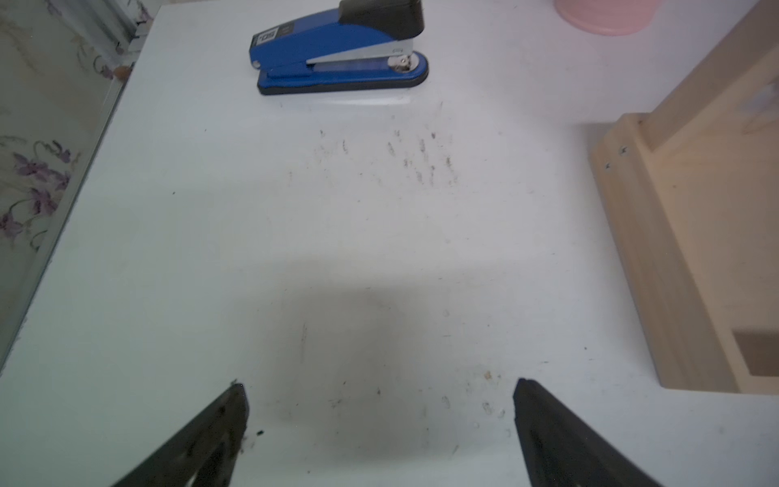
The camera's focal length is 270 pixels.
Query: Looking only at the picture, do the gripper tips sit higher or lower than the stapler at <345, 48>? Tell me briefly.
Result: In the picture, the gripper tips appear lower than the stapler at <345, 48>.
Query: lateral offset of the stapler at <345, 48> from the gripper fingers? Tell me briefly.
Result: The lateral offset of the stapler at <345, 48> from the gripper fingertips is 0.032 m left.
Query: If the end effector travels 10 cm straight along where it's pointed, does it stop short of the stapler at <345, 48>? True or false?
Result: true
